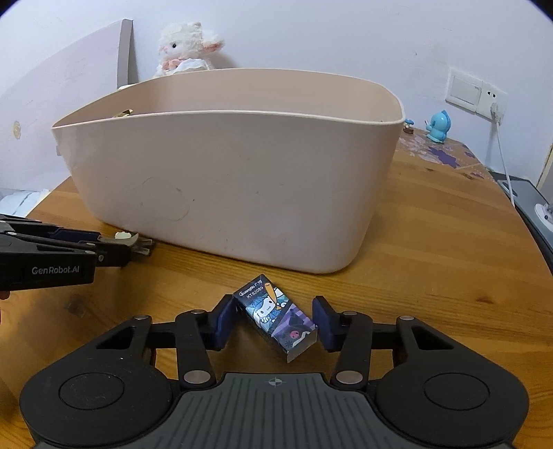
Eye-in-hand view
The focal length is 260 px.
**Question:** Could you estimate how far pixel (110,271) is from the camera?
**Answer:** 18.8 centimeters

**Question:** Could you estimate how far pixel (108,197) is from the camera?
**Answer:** 17.6 centimeters

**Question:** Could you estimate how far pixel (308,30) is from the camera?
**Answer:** 40.8 centimeters

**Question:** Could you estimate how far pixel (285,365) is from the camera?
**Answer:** 14.0 centimeters

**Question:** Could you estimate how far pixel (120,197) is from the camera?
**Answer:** 17.0 centimeters

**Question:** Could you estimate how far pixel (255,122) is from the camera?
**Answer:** 10.3 centimeters

